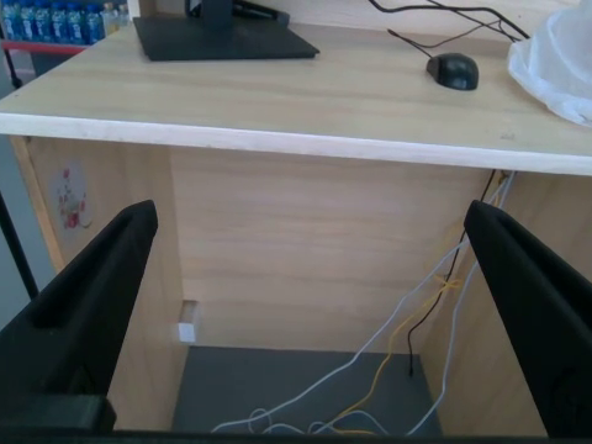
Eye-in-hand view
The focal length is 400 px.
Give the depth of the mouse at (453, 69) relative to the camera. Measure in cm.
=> 49.1
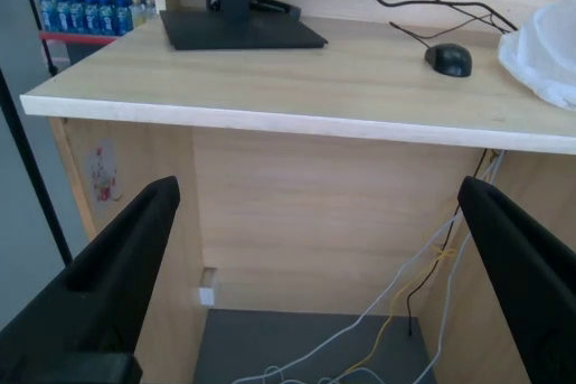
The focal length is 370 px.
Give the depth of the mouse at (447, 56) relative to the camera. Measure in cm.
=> 49.4
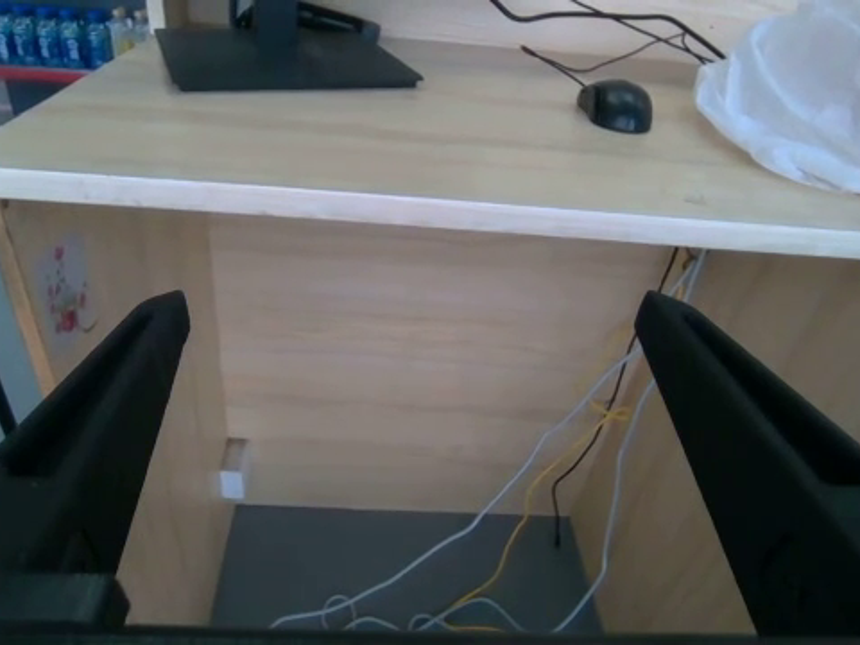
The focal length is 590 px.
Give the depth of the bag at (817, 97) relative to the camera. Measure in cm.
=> 41.5
